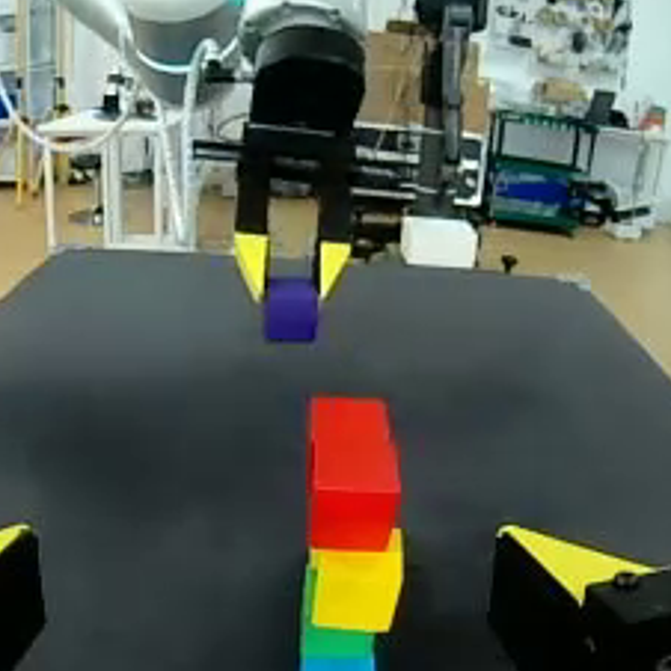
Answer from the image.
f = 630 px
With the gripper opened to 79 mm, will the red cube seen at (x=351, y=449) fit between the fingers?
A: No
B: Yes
B
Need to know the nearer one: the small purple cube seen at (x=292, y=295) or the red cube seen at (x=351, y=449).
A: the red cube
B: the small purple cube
A
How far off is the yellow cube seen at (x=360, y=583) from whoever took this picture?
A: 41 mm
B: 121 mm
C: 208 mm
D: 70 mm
C
